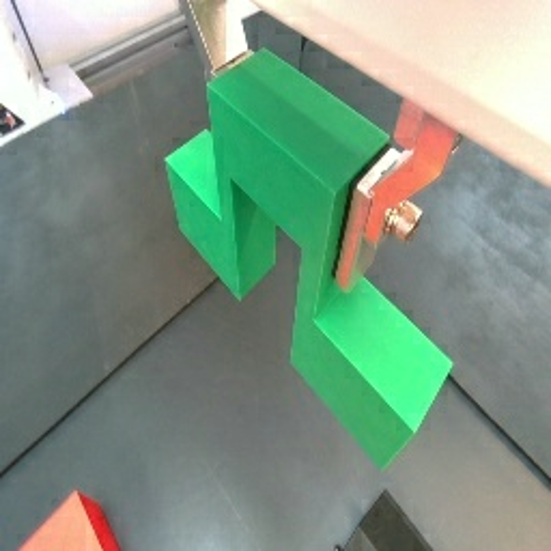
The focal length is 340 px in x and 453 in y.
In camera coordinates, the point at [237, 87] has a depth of 14 cm.
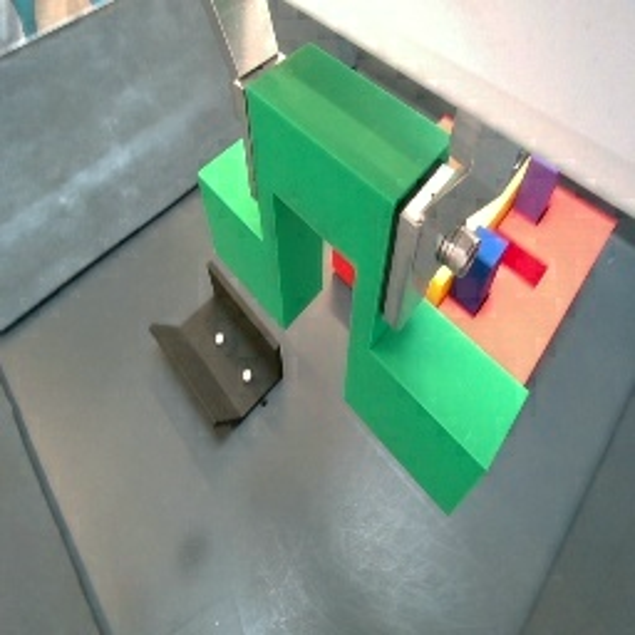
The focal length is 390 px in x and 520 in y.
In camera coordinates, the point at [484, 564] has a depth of 34 cm.
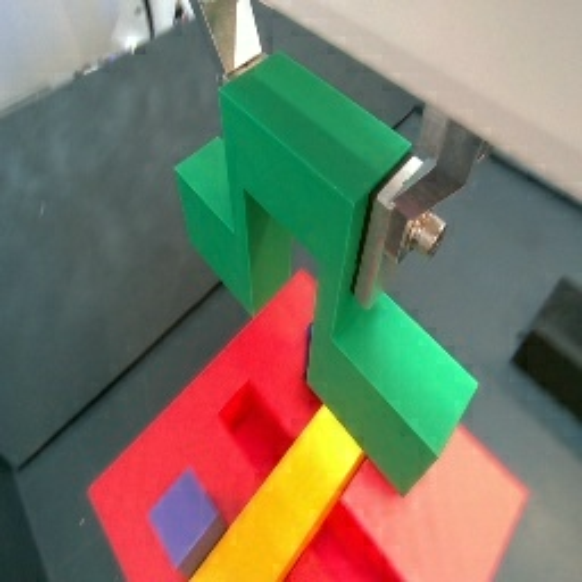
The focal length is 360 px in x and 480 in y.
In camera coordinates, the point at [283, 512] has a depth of 23 cm.
